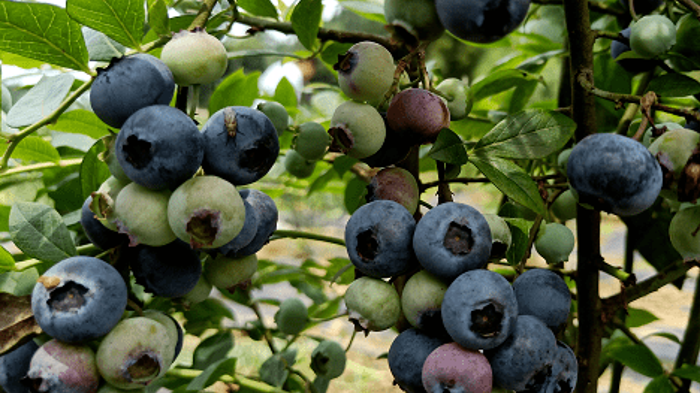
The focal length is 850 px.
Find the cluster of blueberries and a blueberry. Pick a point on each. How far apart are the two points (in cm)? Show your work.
Cluster of blueberries: at (459, 313), depth ~ 14.1 cm
Blueberry: at (78, 299), depth ~ 13.9 cm
Offset across the image ~ 6.2 cm
Depth offset = 14.1 - 13.9 = 0.2 cm
Straight-line distance = sqrt(offset across the image**2 + depth offset**2) = sqrt(6.2**2 + 0.2**2) = 6.2 cm
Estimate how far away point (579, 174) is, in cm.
15.2
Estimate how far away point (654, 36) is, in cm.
18.3
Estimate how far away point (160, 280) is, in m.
0.15
